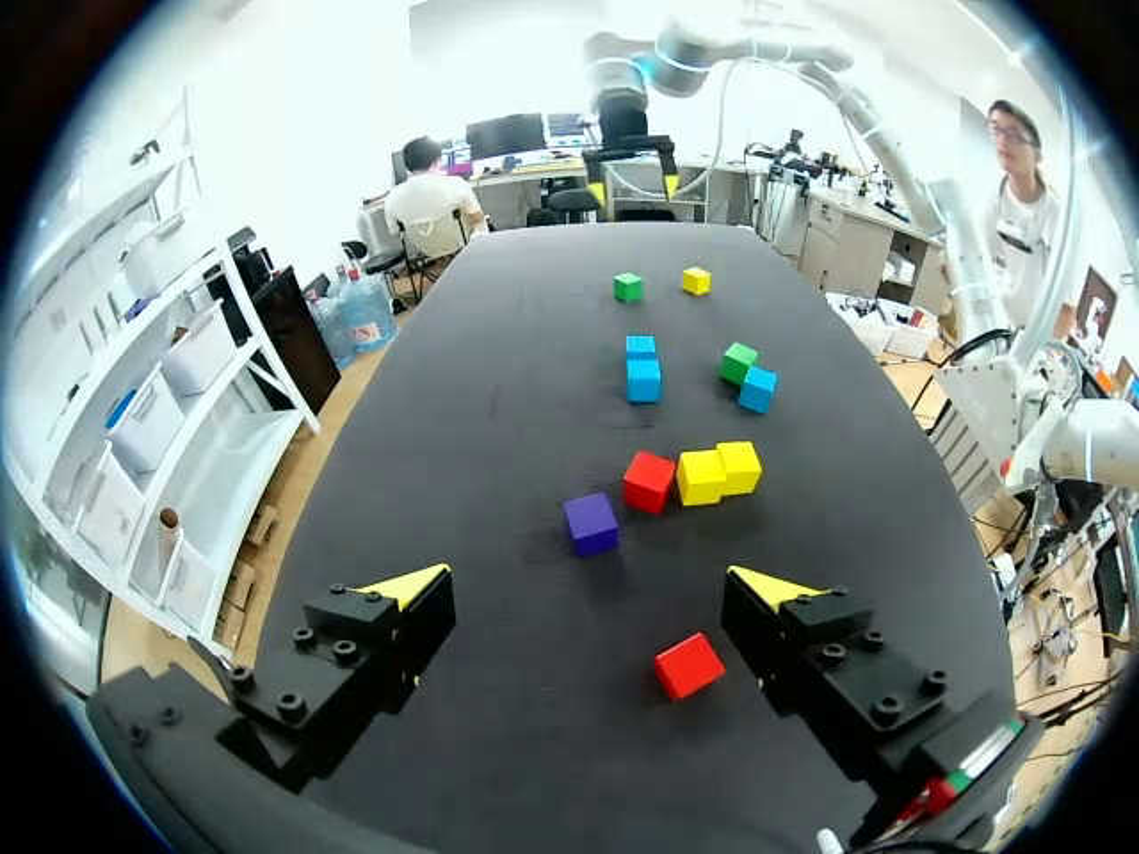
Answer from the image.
Can you confirm whether the red cube located at (x=650, y=472) is narrower than 6 cm? Yes or no? Yes.
Would the purple cube located at (x=591, y=520) turn out narrow enough for fingers spreading to 7 cm? Yes or no? Yes.
Camera stays still; the yellow cube located at (x=741, y=463) moves. Right or left to be horizontally centred? Left.
